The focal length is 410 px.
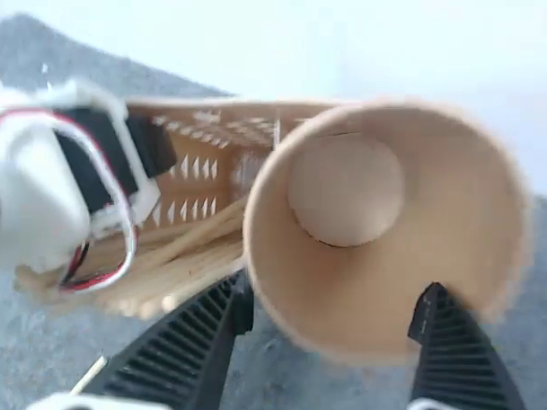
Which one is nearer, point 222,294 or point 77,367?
point 222,294

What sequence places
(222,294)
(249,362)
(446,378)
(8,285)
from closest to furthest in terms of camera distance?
(446,378) → (222,294) → (249,362) → (8,285)

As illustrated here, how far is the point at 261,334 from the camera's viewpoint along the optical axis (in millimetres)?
283

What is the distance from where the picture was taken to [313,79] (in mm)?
341

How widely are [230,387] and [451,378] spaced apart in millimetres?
209

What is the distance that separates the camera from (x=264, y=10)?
12.86 inches

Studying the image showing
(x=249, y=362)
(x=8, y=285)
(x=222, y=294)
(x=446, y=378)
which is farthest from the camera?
(x=8, y=285)

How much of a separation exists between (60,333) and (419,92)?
0.327 metres

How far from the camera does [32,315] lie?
320 mm

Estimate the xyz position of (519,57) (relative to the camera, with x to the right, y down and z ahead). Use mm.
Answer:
(161, -97, 269)

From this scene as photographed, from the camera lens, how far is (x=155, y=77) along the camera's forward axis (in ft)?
1.253

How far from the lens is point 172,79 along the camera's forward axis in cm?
37.9

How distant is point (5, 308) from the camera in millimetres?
324

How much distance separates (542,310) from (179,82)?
0.338 m

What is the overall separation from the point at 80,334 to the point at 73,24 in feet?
0.981

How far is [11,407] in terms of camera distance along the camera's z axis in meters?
0.284

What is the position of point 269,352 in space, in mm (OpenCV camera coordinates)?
(-3, 99, 277)

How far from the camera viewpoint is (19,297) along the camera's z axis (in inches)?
12.87

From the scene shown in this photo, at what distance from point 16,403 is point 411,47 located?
14.88 inches

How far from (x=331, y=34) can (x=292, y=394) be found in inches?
10.20

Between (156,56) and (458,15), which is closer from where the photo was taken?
(458,15)

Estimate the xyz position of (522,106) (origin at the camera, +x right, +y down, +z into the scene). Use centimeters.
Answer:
(17.4, -6.9, 28.7)

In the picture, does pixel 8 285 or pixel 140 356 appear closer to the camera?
pixel 140 356
